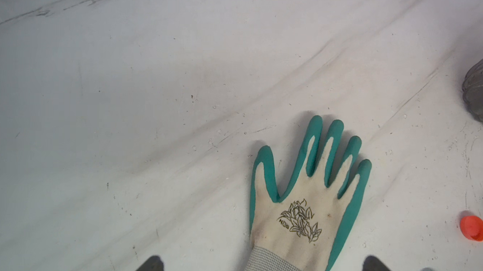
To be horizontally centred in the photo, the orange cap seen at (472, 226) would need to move left.
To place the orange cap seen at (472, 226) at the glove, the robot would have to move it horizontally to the left in the image.
